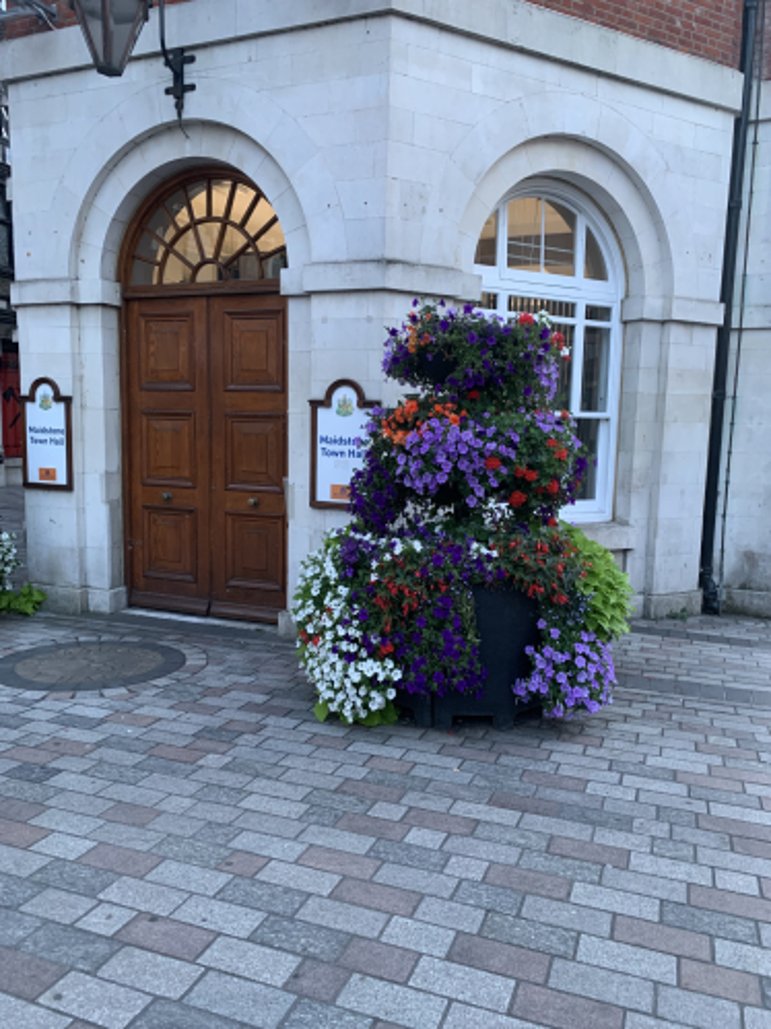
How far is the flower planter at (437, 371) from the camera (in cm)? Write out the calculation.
Edge pixels: (417, 364), (457, 364)
Actual size ~ 22.4 cm
Apparent size = 457 - 417 = 40 px
Focal length ~ 850 px
Depth = focal length * actual size / apparent size = 850 * 22.4 / 40 = 476.0 cm
